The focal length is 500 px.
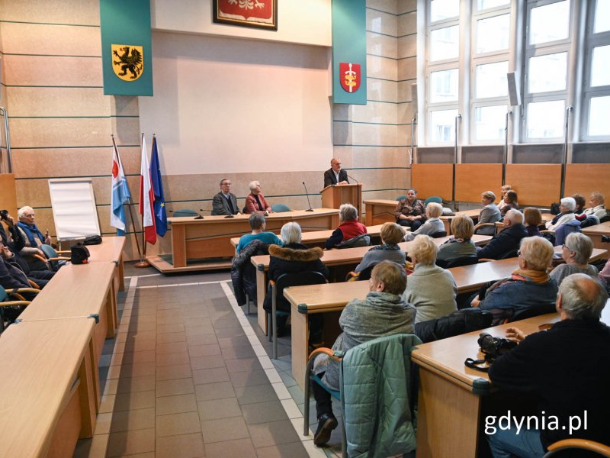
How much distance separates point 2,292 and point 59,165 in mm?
4394

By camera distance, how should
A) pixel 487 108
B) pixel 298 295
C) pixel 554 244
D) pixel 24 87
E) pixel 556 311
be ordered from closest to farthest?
pixel 556 311 < pixel 298 295 < pixel 554 244 < pixel 24 87 < pixel 487 108

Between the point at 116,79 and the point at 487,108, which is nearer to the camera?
the point at 116,79

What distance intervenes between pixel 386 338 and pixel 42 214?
7071 mm

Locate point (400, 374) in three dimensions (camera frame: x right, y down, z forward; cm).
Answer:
(46, 71, 244)

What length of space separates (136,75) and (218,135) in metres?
1.73

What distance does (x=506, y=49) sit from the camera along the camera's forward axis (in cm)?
934

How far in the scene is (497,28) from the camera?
31.5 feet

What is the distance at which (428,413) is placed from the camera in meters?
2.49

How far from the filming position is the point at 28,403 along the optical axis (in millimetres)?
2044

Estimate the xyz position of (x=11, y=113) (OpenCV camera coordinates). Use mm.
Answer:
(-4448, -1748, 7563)

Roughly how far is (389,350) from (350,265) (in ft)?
10.1

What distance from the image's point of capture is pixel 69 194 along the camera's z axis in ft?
25.8

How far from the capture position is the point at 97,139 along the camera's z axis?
8034 millimetres

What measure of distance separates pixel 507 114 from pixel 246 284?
21.5 ft

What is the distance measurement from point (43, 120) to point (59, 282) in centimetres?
457

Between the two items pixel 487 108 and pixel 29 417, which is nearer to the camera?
pixel 29 417

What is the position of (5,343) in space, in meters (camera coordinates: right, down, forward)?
(-1.66, 0.63, 2.77)

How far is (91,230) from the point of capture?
7.91m

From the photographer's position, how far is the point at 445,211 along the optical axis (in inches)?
355

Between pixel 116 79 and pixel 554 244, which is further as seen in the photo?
pixel 116 79

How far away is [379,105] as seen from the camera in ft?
35.6

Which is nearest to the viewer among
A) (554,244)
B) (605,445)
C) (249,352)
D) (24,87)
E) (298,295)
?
(605,445)
